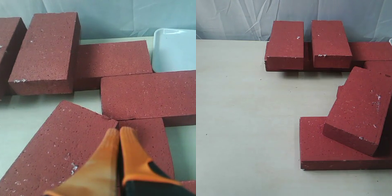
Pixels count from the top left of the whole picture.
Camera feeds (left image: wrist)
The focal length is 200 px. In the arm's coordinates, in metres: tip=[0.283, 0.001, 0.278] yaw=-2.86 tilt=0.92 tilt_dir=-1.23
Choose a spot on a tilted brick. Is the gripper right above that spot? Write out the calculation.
Tilted brick: pixel (59, 151)
Spot straight below the gripper: (129, 194)
Offset right in the picture ≈ -0.110 m
Offset up in the picture ≈ 0.052 m
Picture right, in the arm's axes = (cos(yaw), sin(yaw)) = (cos(-2.86), sin(-2.86)) = (-0.961, -0.278)
Picture up, in the arm's axes = (-sin(yaw), cos(yaw)) = (0.278, -0.961)
Move = offset right × picture right + offset up × picture up = -0.110 × (-0.961, -0.278) + 0.052 × (0.278, -0.961) = (0.120, -0.019) m
Goal = tip + move = (0.283, 0.001) + (0.120, -0.019) = (0.403, -0.018) m
Length of the move = √(0.120² + (-0.019)²) = 0.121 m
Lined up (within 0.02 m)? 0.121 ≥ 0.02, so no
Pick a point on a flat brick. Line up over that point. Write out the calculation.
Flat brick: pixel (157, 98)
Spot straight below the gripper: (129, 194)
Offset right in the picture ≈ 0.063 m
Offset up in the picture ≈ 0.179 m
Picture right, in the arm's axes = (cos(yaw), sin(yaw)) = (cos(-2.86), sin(-2.86)) = (-0.961, -0.278)
Picture up, in the arm's axes = (-sin(yaw), cos(yaw)) = (0.278, -0.961)
Move = offset right × picture right + offset up × picture up = 0.063 × (-0.961, -0.278) + 0.179 × (0.278, -0.961) = (-0.011, -0.190) m
Goal = tip + move = (0.283, 0.001) + (-0.011, -0.190) = (0.272, -0.189) m
Length of the move = √((-0.011)² + (-0.190)²) = 0.190 m
Lined up to begin with (within 0.02 m)? 0.190 ≥ 0.02, so no
